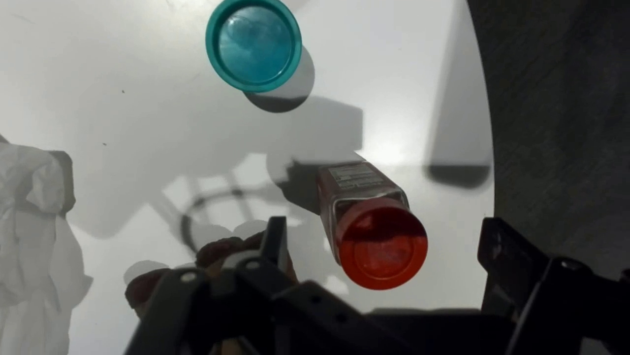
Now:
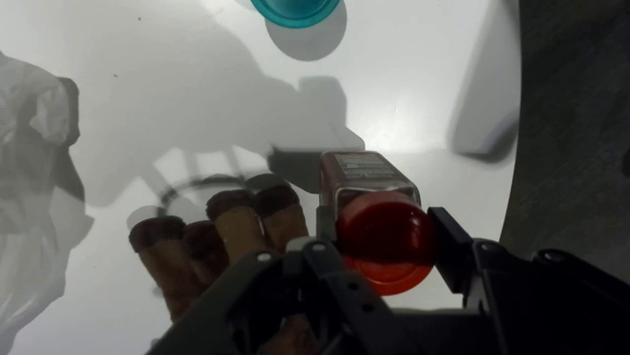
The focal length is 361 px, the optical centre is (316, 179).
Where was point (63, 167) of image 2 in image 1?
[61, 232]
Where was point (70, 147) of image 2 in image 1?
[67, 213]
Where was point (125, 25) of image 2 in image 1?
[111, 98]
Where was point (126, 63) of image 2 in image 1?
[114, 131]
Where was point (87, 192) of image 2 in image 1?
[85, 253]
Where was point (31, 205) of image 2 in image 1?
[31, 273]
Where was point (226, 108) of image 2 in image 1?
[210, 164]
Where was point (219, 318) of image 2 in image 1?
on the gripper
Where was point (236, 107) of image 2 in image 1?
[219, 161]
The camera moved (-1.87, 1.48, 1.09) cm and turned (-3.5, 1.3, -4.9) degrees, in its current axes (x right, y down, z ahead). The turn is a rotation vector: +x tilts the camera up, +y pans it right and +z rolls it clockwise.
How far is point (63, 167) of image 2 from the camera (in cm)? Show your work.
Same point in image 1: (61, 232)
Lens distortion: small
With the camera's turn undone = (61, 232) rotated by (3.5, -1.3, 4.9) degrees = (47, 188)
Parallax in y = 188 − 167 = 21 px
Pixels from centre = 188 − 179 = 9 px
Depth = (focal length × move down − pixels from centre × move ahead) / parallax = (361 × 1.48 − 9 × 1.09) / 21 = (534.28 − 9.81) / 21 = 524.47 / 21 = 25.0 cm
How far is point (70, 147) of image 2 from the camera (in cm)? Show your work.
Same point in image 1: (67, 213)
Lens distortion: small
With the camera's turn undone = (67, 213) rotated by (3.5, -1.3, 4.9) degrees = (54, 169)
Parallax in y = 169 − 147 = 22 px
Pixels from centre = 169 − 179 = -10 px
Depth = (focal length × move down − pixels from centre × move ahead) / parallax = (361 × 1.48 − (-10) × 1.09) / 22 = (534.28 − (-10.9)) / 22 = 545.18 / 22 = 24.8 cm
